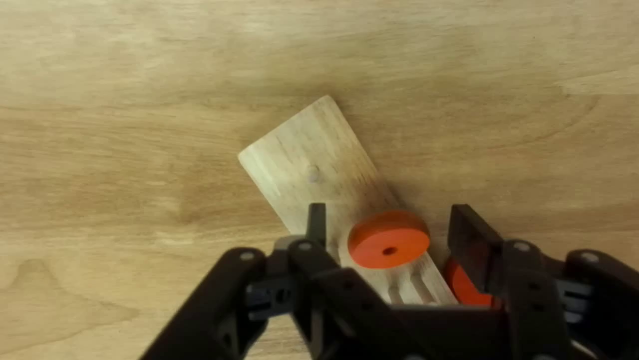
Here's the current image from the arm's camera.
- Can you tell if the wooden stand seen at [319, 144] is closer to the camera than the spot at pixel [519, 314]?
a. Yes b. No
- b.
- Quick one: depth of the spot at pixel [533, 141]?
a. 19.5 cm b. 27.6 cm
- a.
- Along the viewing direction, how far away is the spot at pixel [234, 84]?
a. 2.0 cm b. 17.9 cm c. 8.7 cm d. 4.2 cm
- b.
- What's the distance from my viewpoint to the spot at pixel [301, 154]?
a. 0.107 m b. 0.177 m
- b.
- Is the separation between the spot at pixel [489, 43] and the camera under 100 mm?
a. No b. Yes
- a.
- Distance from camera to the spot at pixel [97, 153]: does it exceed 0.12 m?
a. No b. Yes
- b.
